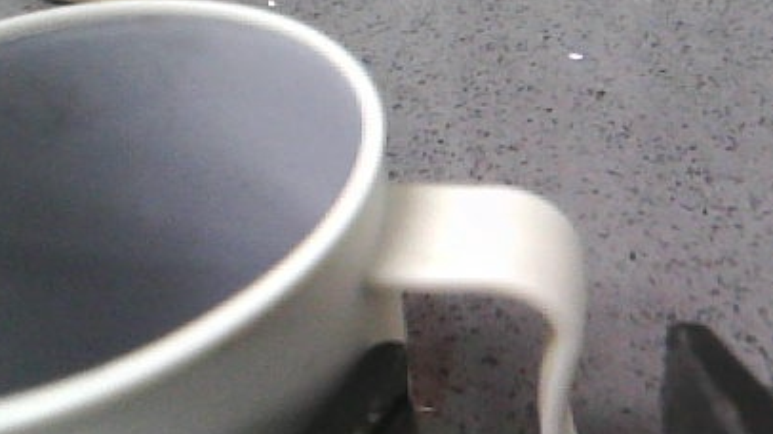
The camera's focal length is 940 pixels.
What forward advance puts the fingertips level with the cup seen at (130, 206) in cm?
4.4

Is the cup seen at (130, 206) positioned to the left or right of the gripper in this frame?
left

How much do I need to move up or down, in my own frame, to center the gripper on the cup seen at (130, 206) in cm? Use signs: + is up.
+0.6

